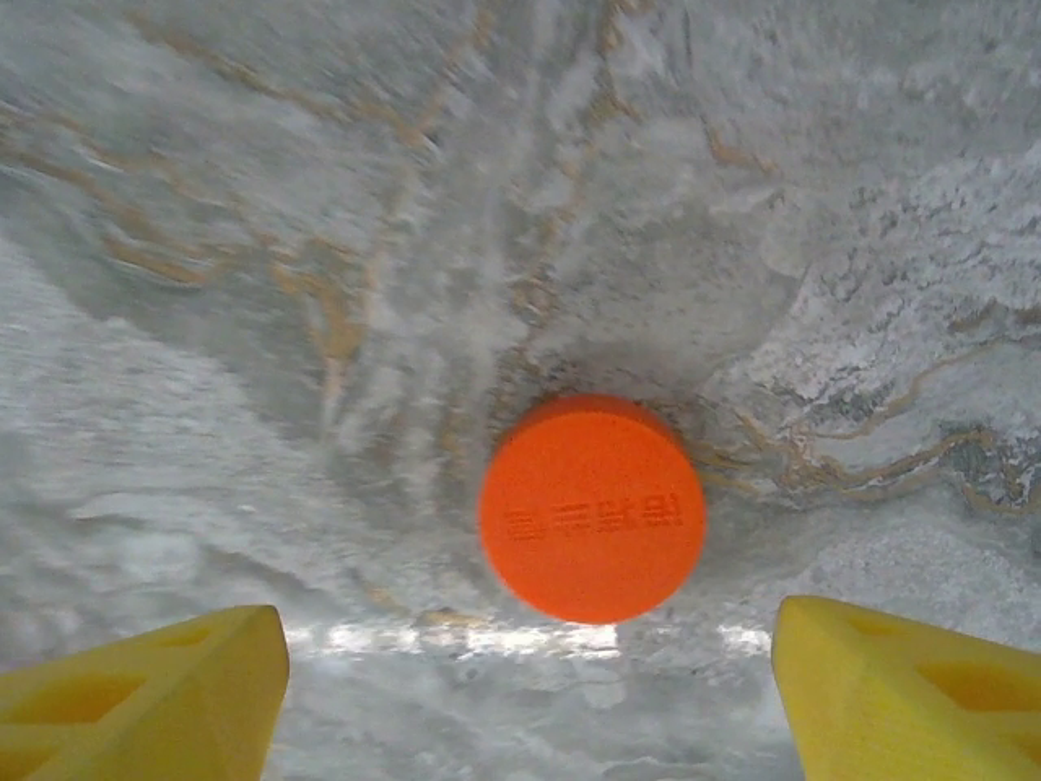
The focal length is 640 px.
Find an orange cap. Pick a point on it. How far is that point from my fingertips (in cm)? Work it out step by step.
Where the fingertips would meet: at (529, 631), depth ≈ 9.3 cm
Orange cap: at (591, 513), depth ≈ 14.0 cm
Forward = object depth - fingertip depth = 14.0 - 9.3 = 4.7 cm
Right of the fingertips ≈ 1.4 cm
Down from the fingertips ≈ -0.8 cm
Total distance = √(forward² + right² + down²) = √(4.7² + 1.4² + (-0.8)²) = 5.0 cm
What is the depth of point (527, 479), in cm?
14.1
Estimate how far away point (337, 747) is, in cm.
18.0
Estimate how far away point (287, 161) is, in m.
0.151
